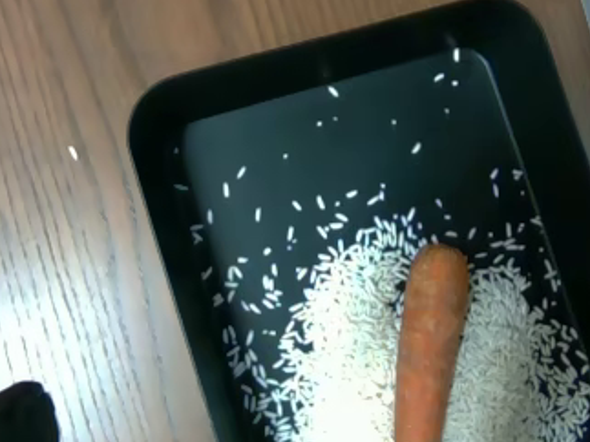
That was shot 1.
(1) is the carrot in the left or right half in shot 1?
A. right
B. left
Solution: A
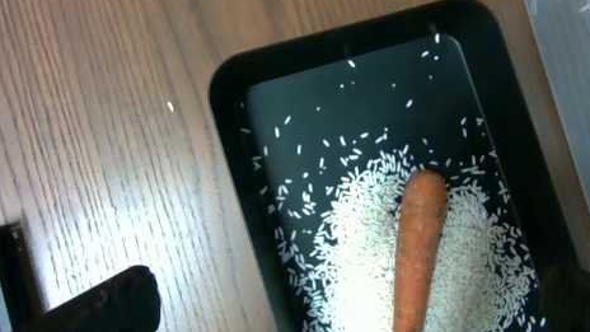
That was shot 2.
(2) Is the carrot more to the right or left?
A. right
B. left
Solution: A
